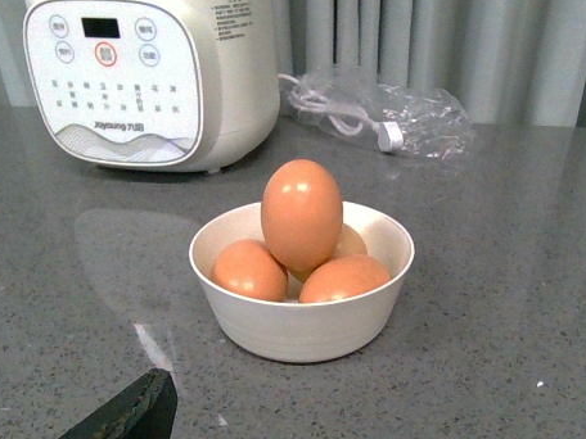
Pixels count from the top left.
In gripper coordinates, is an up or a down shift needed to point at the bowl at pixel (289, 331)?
down
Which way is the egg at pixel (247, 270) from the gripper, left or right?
left
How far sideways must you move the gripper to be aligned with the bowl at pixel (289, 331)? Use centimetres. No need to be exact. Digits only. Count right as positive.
-3
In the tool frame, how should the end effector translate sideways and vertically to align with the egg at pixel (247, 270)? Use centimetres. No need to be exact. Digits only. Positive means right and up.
(-5, -6)
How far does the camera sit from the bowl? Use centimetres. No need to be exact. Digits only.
24
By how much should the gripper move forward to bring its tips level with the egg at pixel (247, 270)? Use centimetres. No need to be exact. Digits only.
15
